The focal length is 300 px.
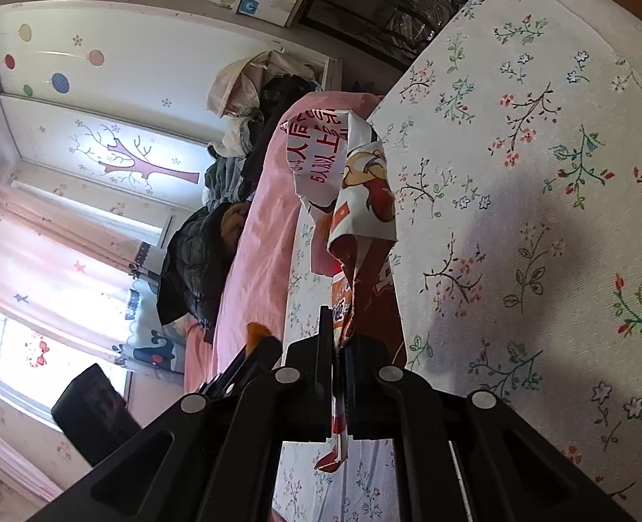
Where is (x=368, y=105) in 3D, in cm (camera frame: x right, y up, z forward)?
(10.8, 35.9, 62.9)

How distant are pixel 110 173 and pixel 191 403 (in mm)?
2041

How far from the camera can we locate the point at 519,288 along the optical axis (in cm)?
12.9

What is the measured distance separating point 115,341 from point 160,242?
700mm

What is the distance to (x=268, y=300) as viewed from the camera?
489mm

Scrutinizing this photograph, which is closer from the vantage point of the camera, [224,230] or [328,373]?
[328,373]

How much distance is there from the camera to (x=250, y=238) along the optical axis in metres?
0.620

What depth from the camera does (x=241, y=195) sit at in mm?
1020

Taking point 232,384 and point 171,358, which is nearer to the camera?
point 232,384

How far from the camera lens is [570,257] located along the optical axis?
0.337 ft

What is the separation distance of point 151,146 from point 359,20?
1.250 m

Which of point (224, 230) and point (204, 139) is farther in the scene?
point (204, 139)

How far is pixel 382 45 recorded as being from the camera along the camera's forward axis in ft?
3.388

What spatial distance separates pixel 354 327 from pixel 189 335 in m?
1.517

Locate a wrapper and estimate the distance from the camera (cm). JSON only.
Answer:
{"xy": [357, 194], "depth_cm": 9.8}

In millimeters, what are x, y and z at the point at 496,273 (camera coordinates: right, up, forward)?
(95, -8, 145)

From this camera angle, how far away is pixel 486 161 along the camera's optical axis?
16.4 cm

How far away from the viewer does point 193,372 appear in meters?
1.305
